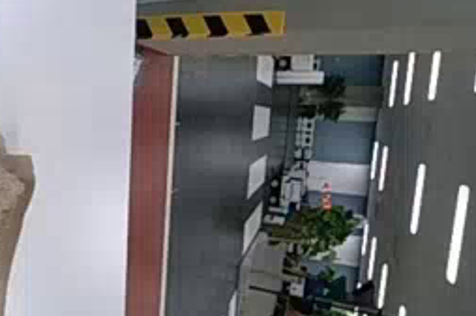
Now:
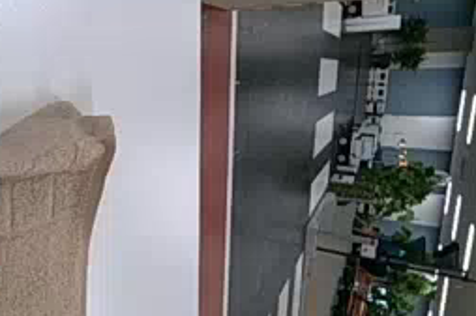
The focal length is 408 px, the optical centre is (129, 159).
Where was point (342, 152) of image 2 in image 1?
[273, 194]
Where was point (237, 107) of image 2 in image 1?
[176, 147]
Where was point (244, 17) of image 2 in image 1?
[185, 63]
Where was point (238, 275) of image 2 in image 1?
[174, 313]
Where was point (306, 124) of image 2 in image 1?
[240, 166]
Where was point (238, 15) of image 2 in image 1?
[180, 61]
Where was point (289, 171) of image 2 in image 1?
[224, 211]
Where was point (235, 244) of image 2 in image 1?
[171, 281]
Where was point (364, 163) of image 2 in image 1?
[293, 205]
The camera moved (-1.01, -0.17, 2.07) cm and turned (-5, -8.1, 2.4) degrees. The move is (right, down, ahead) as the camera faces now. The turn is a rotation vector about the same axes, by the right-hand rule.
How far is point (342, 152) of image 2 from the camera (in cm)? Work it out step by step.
Same point in image 1: (273, 194)
Lens distortion: small
Corrected for the turn = (273, 194) rotated by (5, 8.1, -2.4) degrees = (342, 152)
Parallax in x = 342 - 342 = 0 px, too small to triangulate
Estimated depth ~ 866.7 cm
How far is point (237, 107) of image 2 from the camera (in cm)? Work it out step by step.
Same point in image 1: (176, 147)
Lens distortion: small
Corrected for the turn = (176, 147) rotated by (5, 8.1, -2.4) degrees = (235, 107)
Parallax in x = 235 - 237 = -2 px, too small to triangulate
Estimated depth ~ 311.7 cm
